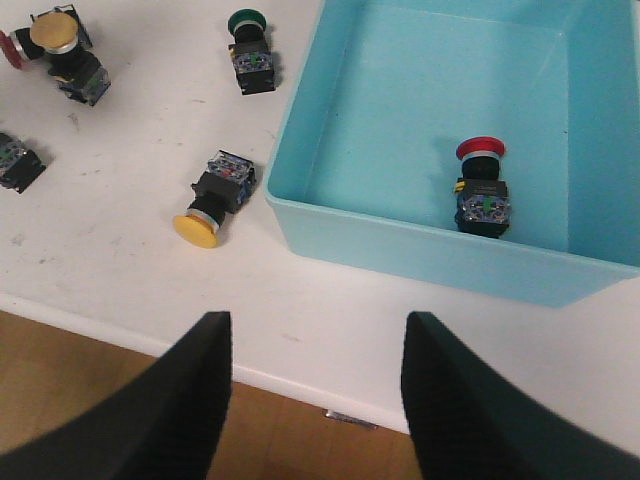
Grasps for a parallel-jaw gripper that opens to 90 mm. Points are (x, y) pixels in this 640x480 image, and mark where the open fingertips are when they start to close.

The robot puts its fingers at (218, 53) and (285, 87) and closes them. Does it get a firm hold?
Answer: Yes

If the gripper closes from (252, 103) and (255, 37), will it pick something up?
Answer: No

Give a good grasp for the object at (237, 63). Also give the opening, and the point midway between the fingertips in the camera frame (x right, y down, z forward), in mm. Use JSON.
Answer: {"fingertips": [[222, 72], [283, 66]], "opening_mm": 60, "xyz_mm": [-62, -155, 482]}

